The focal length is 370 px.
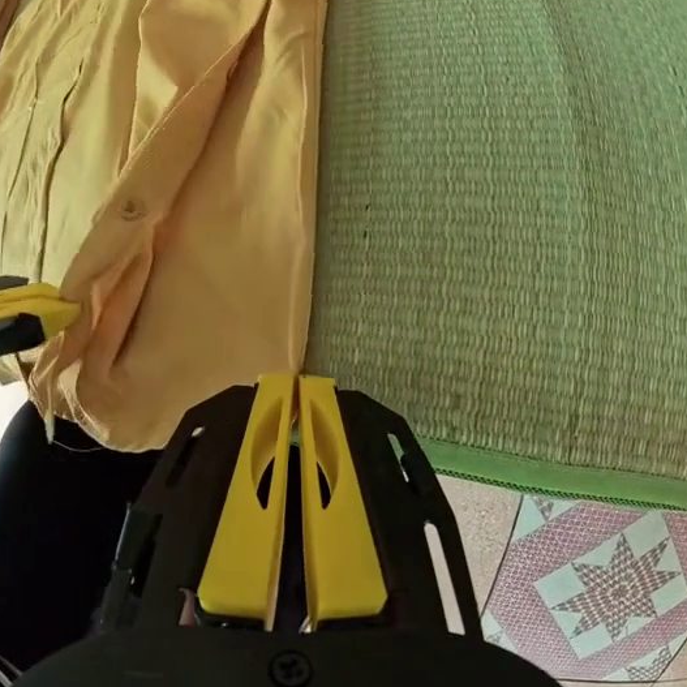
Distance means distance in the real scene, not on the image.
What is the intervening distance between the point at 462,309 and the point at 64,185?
414 mm

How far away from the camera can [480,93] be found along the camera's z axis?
189 millimetres

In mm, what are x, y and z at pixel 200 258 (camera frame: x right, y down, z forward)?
(-97, -60, 236)

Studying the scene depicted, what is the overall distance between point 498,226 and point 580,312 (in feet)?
0.21

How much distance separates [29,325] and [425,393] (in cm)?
23.6

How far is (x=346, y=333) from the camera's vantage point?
0.21 m

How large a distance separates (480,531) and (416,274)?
809 millimetres

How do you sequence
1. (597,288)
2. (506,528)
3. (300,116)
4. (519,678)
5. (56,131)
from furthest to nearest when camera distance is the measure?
(506,528), (56,131), (300,116), (597,288), (519,678)

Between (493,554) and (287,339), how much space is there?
0.86m

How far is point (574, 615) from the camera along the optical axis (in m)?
0.68

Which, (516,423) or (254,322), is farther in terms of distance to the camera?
(254,322)

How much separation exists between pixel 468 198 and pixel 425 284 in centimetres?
5.5

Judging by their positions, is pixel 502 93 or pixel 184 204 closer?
pixel 502 93

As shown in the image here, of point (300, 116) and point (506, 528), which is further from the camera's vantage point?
point (506, 528)

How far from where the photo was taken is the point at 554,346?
0.581 feet

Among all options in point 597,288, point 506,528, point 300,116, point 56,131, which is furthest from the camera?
point 506,528

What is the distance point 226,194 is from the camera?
233 mm

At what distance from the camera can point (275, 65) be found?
0.702 ft

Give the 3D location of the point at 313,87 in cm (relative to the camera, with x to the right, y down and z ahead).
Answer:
(-1.4, -16.9, 21.0)

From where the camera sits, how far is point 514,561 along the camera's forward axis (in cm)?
75.0

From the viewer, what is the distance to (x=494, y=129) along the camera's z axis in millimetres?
188

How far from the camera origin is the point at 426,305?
0.655 feet

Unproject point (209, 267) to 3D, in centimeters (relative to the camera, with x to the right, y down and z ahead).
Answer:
(-8.9, -5.3, 23.4)
